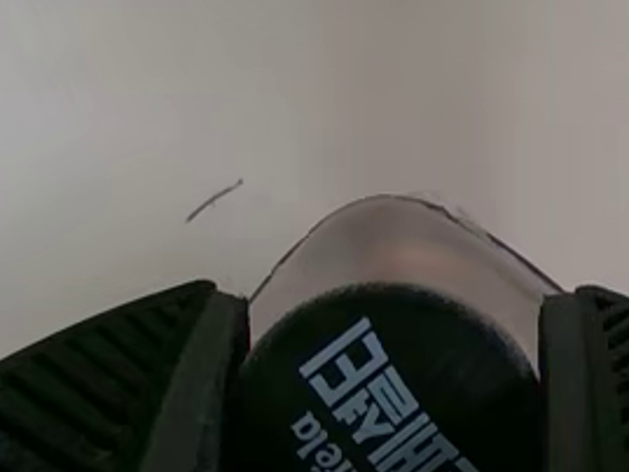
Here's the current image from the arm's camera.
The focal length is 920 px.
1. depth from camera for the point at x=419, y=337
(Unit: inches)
4.2 inches
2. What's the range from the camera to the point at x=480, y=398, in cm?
10.7 centimeters
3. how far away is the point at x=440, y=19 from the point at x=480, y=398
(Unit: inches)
9.4 inches
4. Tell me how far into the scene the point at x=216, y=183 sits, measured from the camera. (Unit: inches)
12.6 inches
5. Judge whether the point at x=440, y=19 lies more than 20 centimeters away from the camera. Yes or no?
yes
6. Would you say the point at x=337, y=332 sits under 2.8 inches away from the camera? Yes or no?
no
